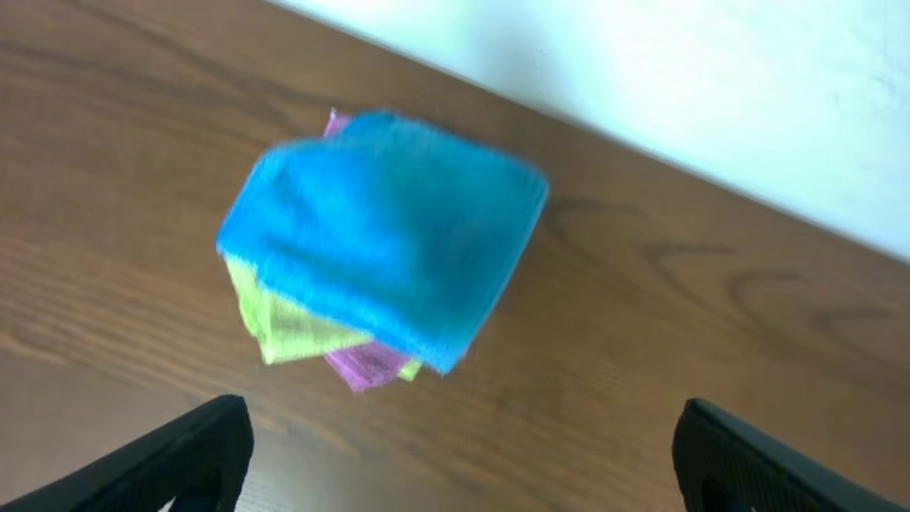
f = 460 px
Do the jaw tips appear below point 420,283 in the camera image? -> yes
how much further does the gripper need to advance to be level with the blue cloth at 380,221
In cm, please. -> 19.0
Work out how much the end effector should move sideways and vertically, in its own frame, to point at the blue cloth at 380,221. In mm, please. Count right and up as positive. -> [-47, -32]
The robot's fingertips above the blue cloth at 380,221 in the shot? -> no
